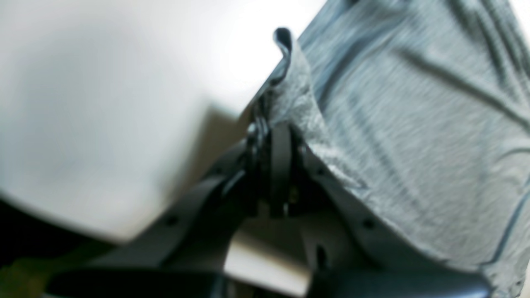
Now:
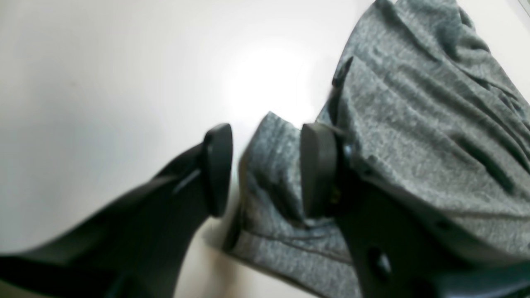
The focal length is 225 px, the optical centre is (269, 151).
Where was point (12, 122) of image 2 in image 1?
out of view
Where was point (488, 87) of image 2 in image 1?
out of view
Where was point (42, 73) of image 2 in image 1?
out of view
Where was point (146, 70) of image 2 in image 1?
out of view
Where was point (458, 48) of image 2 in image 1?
out of view
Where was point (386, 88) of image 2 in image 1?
out of view
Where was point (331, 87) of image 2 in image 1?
out of view
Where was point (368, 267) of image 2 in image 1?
on the gripper
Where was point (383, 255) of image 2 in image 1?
on the gripper
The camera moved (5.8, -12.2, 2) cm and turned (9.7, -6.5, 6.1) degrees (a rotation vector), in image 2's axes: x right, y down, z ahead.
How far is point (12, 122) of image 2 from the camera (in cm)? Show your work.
Match in image 1: out of view, so can't triangulate
Depth ~ 14.2 cm
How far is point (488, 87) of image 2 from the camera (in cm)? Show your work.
Match in image 1: out of view, so can't triangulate
Depth ~ 27.6 cm
